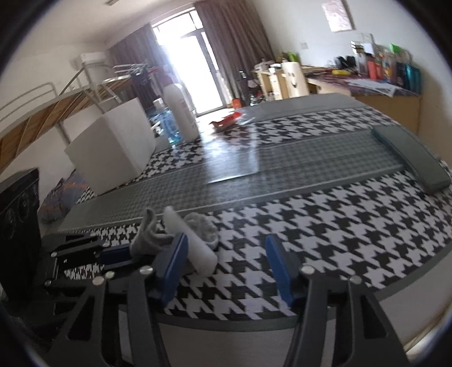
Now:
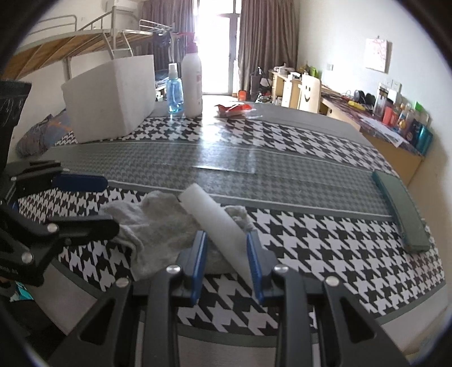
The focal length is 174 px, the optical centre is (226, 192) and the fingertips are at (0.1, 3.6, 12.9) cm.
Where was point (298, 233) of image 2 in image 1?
[310, 212]
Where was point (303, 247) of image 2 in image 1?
[318, 223]
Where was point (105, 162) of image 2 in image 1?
[126, 204]
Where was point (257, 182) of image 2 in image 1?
[262, 178]
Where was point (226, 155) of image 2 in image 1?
[229, 165]
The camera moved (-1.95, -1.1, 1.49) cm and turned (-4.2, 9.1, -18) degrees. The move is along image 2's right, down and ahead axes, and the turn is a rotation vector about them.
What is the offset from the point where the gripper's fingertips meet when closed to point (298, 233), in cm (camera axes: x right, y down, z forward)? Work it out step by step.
Same point in image 1: (310, 212)
Lens distortion: small
Corrected for the turn = (310, 212) rotated by (4.2, -9.1, 18) degrees = (270, 218)
Shift in x = 270 - 298 = -28 px
Pixels from centre = 270 - 226 = 44 px
Depth = (focal length × move right - pixels from centre × move ahead) / shift = (174 × (-1.95) - 44 × 1.49) / (-28) = (-339.3 - 65.56) / (-28) = -404.86 / (-28) = 14.5 cm
Right of the camera ≈ 6.5 cm
Down from the camera ≈ 3.7 cm
From the fingertips = (right, down, depth) - fingertips = (6.5, 3.7, 14.5) - (0.1, 3.6, 12.9) = (6.4, 0.1, 1.6) cm
Is that point where the fingertips would close? no
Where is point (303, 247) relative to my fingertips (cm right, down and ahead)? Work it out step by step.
Same point in image 1: (318, 223)
Lens distortion: large, but it has little effect on this depth
Corrected for the turn = (318, 223) rotated by (4.2, -9.1, 18) degrees = (274, 229)
Shift in x = 274 - 303 = -29 px
Pixels from centre = 274 - 226 = 48 px
Depth = (focal length × move right - pixels from centre × move ahead) / shift = (174 × (-1.95) - 48 × 1.49) / (-29) = (-339.3 - 71.52) / (-29) = -410.82 / (-29) = 14.2 cm
Right of the camera ≈ 7.0 cm
Down from the camera ≈ 5.0 cm
From the fingertips = (right, down, depth) - fingertips = (7.0, 5.0, 14.2) - (0.1, 3.6, 12.9) = (6.9, 1.4, 1.3) cm
Is that point where the fingertips would close? no
